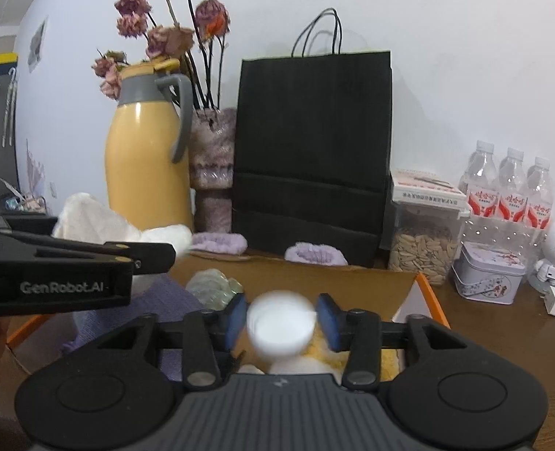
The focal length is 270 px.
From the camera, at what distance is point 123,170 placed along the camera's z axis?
1.114 feet

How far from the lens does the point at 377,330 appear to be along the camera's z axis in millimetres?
79

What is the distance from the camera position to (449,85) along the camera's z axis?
0.353m

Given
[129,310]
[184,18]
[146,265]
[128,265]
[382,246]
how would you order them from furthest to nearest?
[184,18]
[382,246]
[129,310]
[146,265]
[128,265]

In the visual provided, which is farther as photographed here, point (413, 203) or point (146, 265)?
point (413, 203)

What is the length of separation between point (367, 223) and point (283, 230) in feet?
0.450

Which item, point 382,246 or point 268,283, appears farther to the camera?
point 382,246

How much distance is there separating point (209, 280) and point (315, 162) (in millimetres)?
232

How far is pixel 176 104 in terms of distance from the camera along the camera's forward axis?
380mm

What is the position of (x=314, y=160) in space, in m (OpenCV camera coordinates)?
(0.055, -0.097, 0.395)

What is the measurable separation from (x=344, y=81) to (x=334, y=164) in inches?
4.87

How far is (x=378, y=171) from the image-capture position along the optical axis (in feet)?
1.146

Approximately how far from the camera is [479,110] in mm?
342

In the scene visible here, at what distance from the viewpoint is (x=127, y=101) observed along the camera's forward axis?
1.085 ft

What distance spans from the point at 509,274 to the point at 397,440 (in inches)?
15.64

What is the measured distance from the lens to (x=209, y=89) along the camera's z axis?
0.416m

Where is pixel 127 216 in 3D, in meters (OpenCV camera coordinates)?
(-0.222, -0.015, 0.360)

